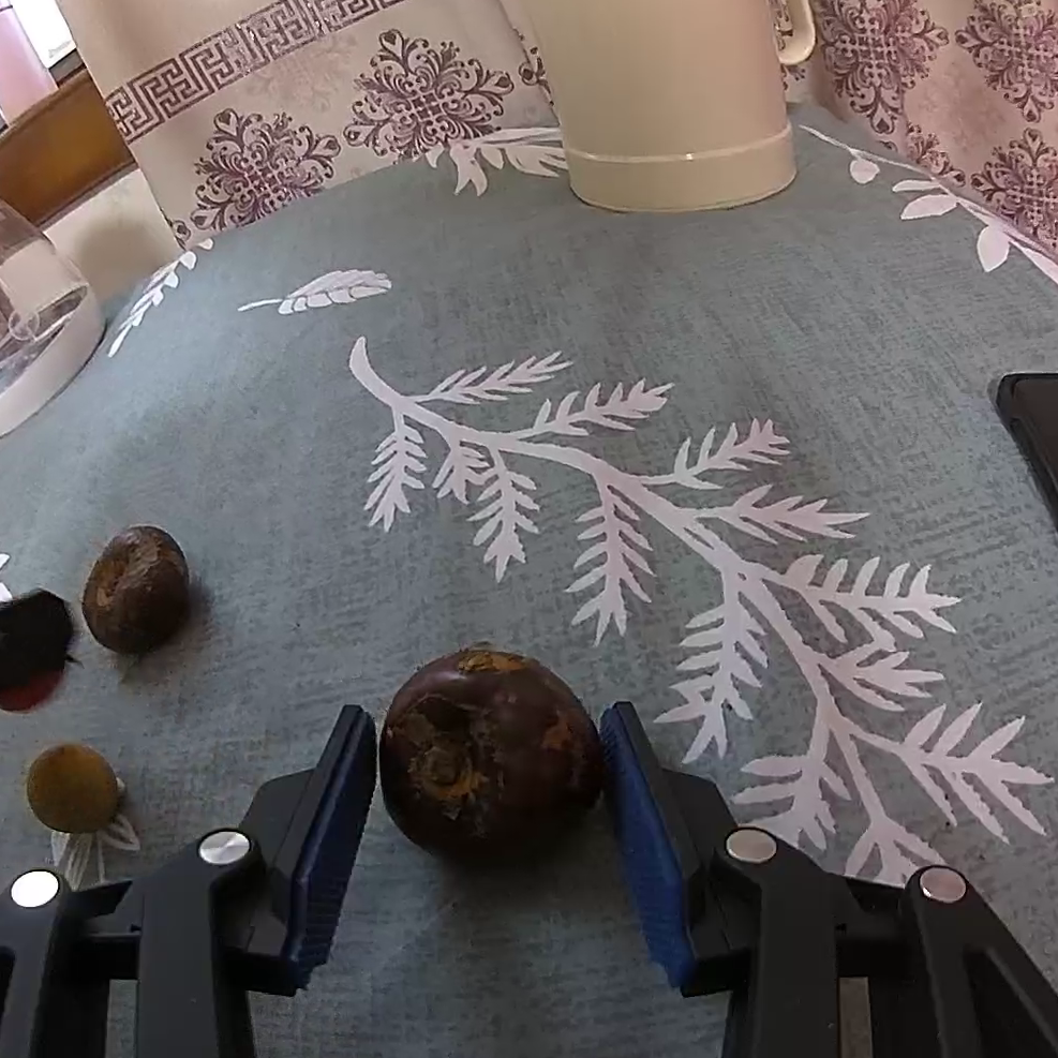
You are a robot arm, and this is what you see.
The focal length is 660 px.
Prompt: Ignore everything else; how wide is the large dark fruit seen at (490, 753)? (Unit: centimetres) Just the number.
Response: 3.9

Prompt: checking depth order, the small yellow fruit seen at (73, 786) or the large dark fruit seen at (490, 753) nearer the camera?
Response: large dark fruit

